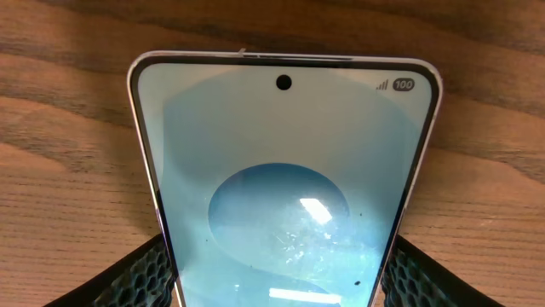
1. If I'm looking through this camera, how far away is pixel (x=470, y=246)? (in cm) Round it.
10
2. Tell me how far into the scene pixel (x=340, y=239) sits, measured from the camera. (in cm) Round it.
8
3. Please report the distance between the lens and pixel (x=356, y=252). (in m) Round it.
0.08
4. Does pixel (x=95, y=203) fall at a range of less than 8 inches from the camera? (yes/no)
Yes.
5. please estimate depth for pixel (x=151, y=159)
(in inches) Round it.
3
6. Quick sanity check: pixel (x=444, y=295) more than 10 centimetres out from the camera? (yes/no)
No.
